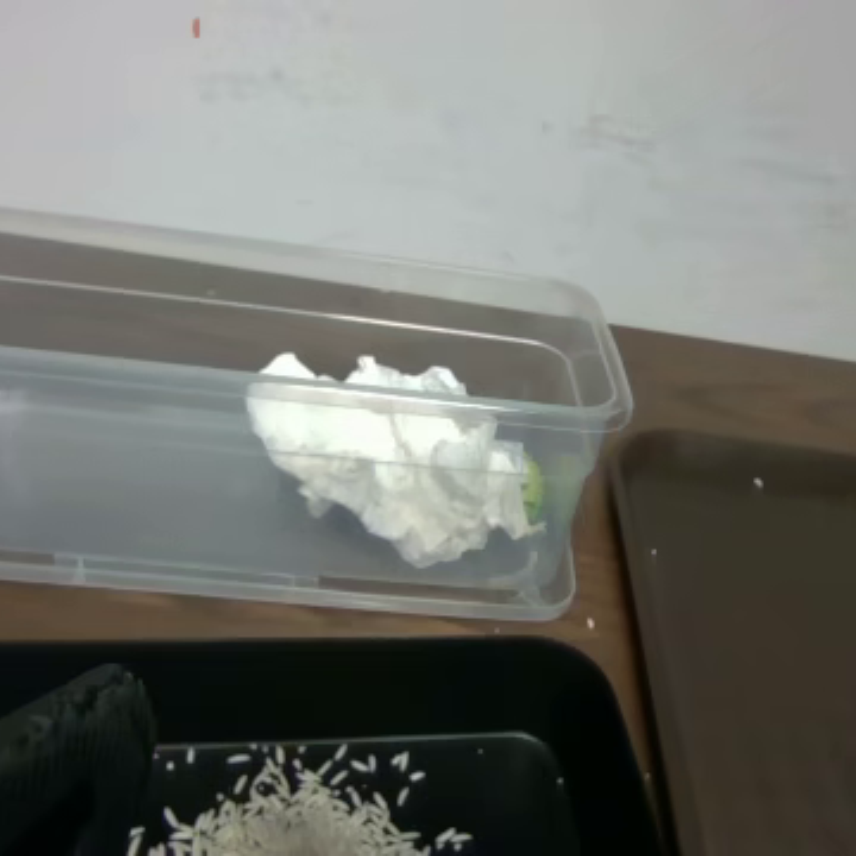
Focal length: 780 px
how much to move the arm left or right and up or down so it lines up with the black tray @ 495,709
Round it. It needs 0 cm left and 14 cm down.
The black tray @ 495,709 — how far ahead of the fingertips along the approach axis? Round it. Still 13 cm.
